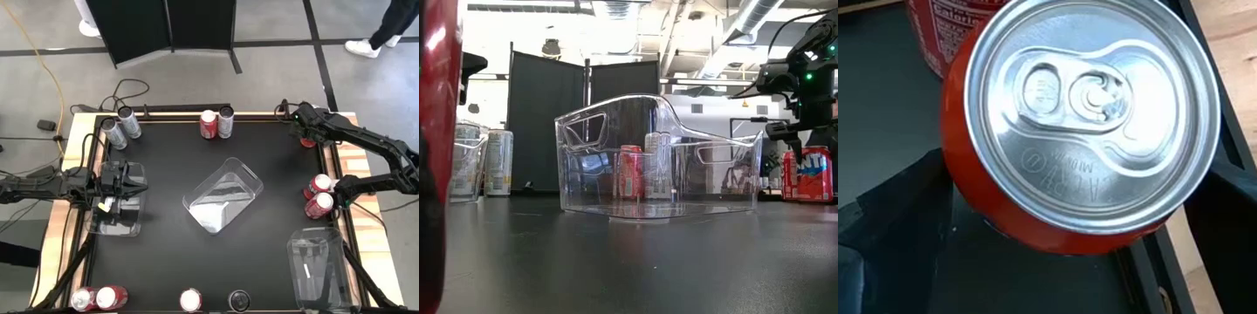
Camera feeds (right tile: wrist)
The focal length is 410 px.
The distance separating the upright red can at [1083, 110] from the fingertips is 1.3 in.
